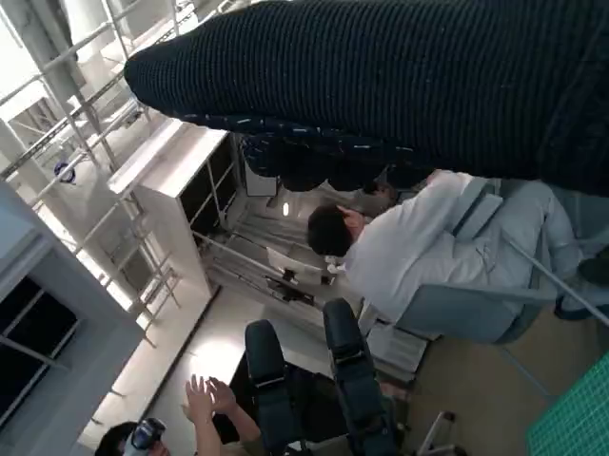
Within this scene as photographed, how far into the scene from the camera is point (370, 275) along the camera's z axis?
137.3 centimetres

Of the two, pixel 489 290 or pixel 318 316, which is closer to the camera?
pixel 489 290

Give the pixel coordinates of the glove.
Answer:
[381,85]

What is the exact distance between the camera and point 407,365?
397.7cm

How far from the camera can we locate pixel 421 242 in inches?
52.32

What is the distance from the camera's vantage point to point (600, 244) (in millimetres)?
1461

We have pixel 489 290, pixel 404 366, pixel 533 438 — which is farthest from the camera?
pixel 404 366

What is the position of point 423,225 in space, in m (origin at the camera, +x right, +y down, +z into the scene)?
(0.424, -0.003, 1.346)

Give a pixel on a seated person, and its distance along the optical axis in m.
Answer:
[420, 247], 1.322 m

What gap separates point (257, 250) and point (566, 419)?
485.5 cm

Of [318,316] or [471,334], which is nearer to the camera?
[471,334]

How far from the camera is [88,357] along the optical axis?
3.09m

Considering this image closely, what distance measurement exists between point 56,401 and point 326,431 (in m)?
2.07

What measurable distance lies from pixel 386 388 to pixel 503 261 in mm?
3067

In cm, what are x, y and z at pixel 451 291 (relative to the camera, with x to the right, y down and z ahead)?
(49.0, 21.5, 126.4)

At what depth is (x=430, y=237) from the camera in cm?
133.5

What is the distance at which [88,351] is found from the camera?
3.12 metres

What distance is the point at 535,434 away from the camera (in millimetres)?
517

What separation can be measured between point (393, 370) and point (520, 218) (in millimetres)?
3119
